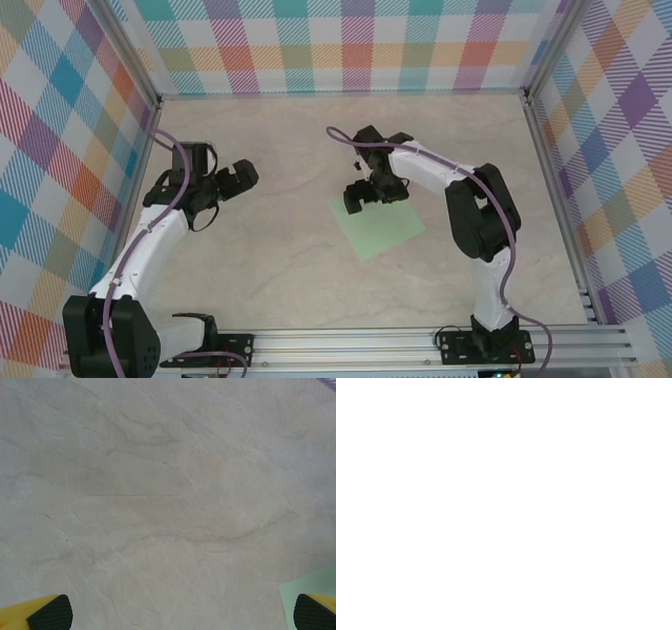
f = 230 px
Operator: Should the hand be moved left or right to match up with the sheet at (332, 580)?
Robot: right
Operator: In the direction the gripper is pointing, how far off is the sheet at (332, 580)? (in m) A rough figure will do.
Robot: 0.21 m
